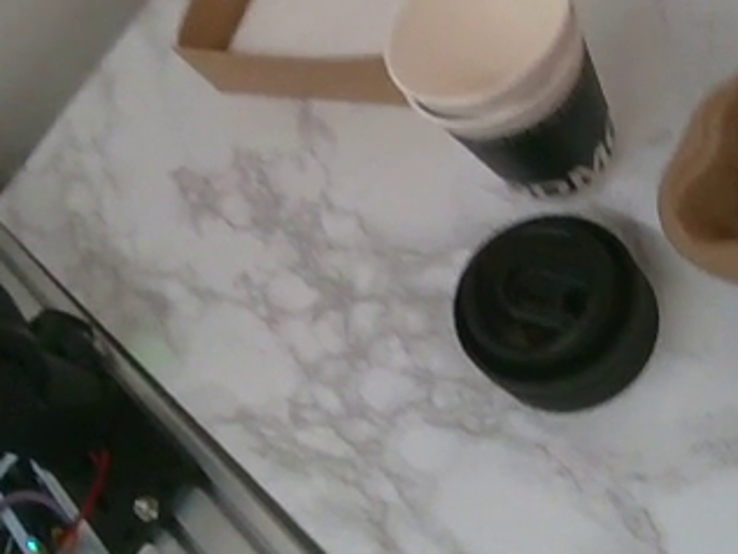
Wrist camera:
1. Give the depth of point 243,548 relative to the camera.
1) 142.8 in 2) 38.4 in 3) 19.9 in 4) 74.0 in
3) 19.9 in
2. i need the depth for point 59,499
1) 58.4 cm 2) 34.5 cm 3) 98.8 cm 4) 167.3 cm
1) 58.4 cm
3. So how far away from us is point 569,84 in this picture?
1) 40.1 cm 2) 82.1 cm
1) 40.1 cm
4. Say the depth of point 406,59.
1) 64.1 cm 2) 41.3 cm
2) 41.3 cm
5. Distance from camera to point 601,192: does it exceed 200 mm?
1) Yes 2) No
1) Yes
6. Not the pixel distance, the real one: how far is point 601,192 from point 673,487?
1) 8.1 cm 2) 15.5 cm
2) 15.5 cm
